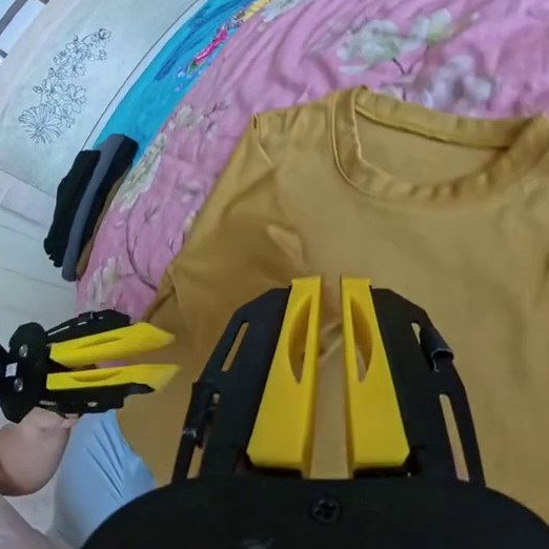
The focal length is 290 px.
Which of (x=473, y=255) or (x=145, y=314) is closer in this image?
(x=473, y=255)

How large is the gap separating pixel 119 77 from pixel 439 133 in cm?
122.6

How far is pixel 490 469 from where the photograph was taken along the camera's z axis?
0.131 m

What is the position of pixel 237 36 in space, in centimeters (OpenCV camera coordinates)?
(-11.5, -57.3, 59.1)

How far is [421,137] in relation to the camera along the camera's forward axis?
0.757 feet

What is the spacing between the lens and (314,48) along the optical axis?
36.1cm

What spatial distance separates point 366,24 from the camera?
31.7cm

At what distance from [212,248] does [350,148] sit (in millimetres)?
189

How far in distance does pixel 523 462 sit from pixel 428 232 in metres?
0.181

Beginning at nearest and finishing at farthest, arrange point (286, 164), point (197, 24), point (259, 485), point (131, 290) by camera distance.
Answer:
point (259, 485), point (286, 164), point (131, 290), point (197, 24)

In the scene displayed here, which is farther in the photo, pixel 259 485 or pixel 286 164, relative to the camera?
pixel 286 164

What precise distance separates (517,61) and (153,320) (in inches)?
20.94

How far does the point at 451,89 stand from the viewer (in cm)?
22.2

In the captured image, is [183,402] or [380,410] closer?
[380,410]

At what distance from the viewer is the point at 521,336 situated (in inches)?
5.78

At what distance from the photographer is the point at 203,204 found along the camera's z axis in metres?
0.382

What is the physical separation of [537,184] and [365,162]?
0.153 m

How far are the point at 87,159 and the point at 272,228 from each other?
2.124 ft

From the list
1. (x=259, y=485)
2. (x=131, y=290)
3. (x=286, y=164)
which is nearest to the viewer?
(x=259, y=485)

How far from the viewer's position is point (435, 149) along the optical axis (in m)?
0.220

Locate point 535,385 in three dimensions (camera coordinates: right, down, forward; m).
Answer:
(0.163, 0.072, 0.131)

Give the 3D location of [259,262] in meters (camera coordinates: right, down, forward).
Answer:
(-0.016, -0.012, 0.296)

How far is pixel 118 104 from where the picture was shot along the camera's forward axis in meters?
0.985
